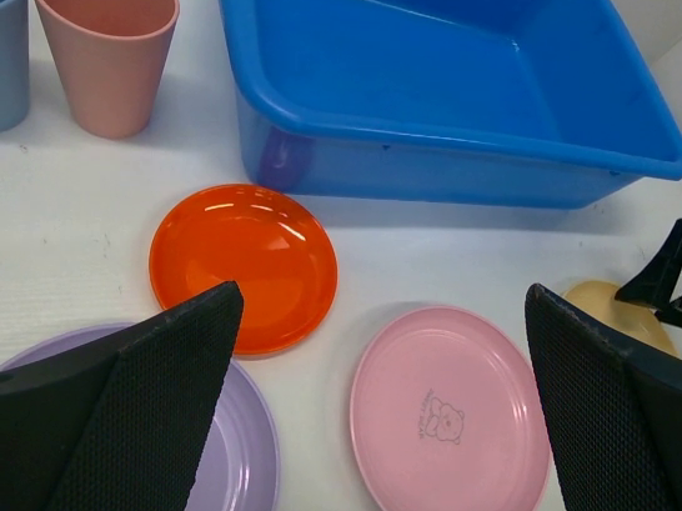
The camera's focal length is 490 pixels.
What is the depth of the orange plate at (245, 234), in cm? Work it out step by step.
Real size ≈ 15.0 cm
Opposite edges: (167, 216), (325, 314)
Apparent size = √((325 - 167)² + (314 - 216)²) = 186 px
Distance = focal length · real size / apparent size = 490 · 15.0 / 186 = 39.5 cm
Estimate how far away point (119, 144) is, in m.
0.413
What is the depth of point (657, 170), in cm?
52.4
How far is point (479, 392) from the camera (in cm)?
46.1
